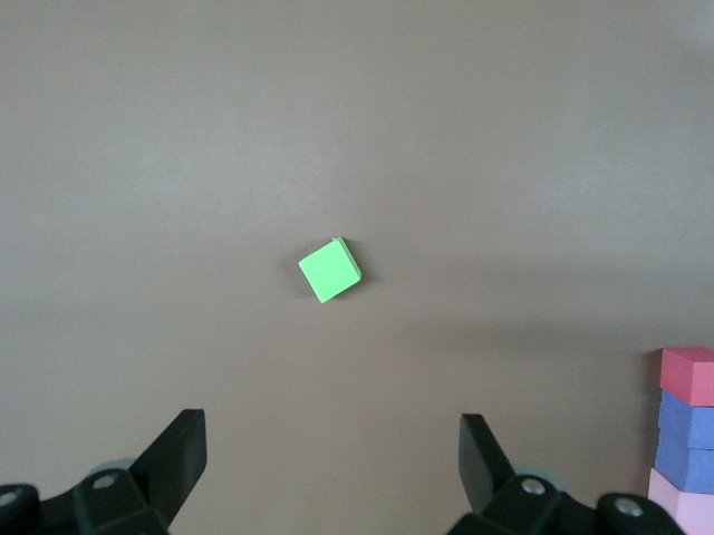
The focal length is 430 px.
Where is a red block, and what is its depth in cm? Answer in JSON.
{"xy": [687, 367], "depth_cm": 55.7}
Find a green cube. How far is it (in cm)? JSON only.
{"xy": [330, 270], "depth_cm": 55.0}
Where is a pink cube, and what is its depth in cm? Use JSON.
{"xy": [693, 509], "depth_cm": 57.0}
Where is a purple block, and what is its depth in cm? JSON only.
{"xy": [687, 467], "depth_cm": 56.0}
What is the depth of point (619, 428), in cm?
62.6
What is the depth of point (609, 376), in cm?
61.6
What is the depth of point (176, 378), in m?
0.64
